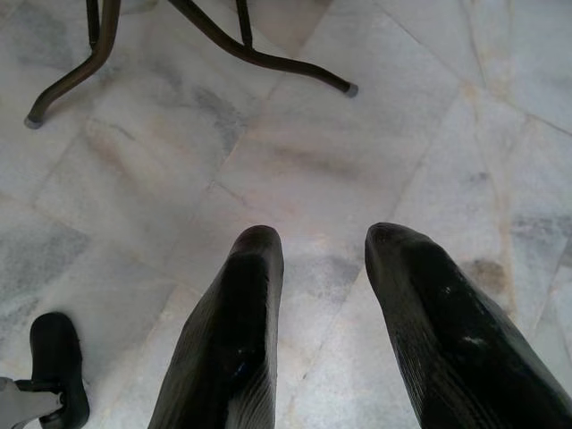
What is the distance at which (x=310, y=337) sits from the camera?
2.112 ft

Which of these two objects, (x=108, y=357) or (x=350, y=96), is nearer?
(x=108, y=357)

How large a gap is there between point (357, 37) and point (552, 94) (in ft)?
1.490

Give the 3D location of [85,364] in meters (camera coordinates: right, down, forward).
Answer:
(-0.348, 0.266, 0.610)

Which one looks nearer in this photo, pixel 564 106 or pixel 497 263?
pixel 497 263

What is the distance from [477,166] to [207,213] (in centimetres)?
55.5

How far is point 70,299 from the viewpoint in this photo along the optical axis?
631 mm

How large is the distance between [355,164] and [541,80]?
484 mm

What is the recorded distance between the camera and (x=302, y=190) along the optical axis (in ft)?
2.283

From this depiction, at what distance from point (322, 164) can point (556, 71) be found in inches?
23.40

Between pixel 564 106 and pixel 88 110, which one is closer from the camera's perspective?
pixel 88 110

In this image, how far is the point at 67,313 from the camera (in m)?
0.627

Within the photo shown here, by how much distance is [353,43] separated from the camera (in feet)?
2.543

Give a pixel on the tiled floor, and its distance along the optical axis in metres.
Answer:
(295, 117), 0.724 metres

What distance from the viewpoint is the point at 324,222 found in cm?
68.6

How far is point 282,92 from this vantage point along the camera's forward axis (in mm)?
734

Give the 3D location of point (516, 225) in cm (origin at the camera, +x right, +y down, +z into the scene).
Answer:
(46.1, 3.1, 71.2)

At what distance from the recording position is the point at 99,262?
0.647 m
